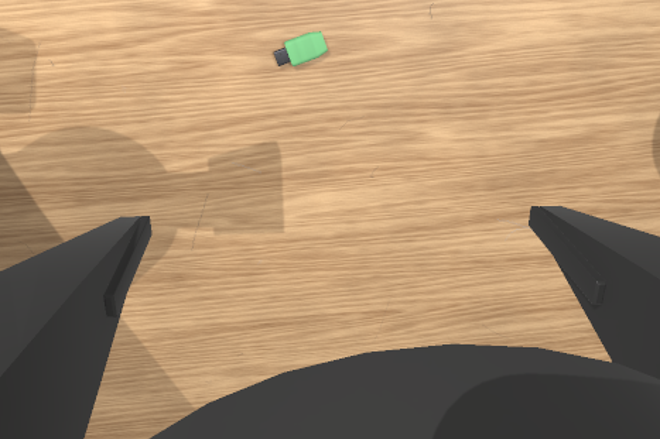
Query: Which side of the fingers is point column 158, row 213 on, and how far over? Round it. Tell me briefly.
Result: Close to 8 cm left.
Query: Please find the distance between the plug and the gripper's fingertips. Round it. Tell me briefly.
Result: Around 20 cm to the plug.
